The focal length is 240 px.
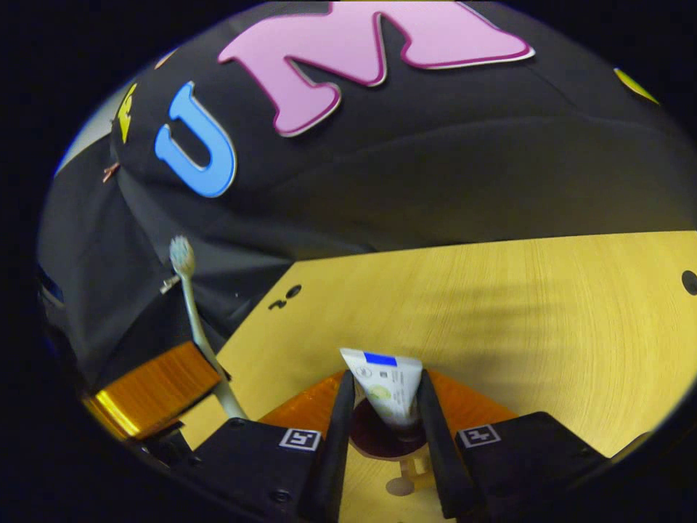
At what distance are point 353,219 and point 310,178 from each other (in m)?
0.120

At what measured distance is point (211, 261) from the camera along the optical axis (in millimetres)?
787

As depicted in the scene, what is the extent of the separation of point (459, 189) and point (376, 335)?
26.8 centimetres

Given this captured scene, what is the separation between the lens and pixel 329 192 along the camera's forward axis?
1.257ft

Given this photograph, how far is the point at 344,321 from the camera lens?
0.399 meters

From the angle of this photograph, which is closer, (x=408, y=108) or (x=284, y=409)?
(x=284, y=409)

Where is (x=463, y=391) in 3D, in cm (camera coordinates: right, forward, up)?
(5.7, 9.2, -7.7)

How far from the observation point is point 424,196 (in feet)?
1.039

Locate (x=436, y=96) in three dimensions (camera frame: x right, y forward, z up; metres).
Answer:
(0.087, 0.182, 0.208)

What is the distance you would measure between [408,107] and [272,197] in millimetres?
328

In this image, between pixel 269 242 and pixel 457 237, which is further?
pixel 269 242

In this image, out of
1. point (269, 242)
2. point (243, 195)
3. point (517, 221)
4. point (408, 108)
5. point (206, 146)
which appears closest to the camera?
point (408, 108)

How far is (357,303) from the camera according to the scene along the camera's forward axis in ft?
1.383

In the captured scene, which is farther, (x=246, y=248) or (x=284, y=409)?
(x=246, y=248)

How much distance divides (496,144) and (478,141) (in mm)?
22

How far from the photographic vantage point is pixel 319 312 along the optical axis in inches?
18.31

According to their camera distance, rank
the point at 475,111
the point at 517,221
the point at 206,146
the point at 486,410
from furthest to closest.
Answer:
the point at 206,146
the point at 517,221
the point at 475,111
the point at 486,410

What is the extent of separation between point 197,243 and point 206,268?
0.115m

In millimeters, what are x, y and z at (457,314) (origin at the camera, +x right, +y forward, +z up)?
(144, 279, -80)

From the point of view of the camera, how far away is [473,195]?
0.905 ft

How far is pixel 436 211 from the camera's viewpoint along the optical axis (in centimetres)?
33.4

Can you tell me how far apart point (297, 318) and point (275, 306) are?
14.2 centimetres

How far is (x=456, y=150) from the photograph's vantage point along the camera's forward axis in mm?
231
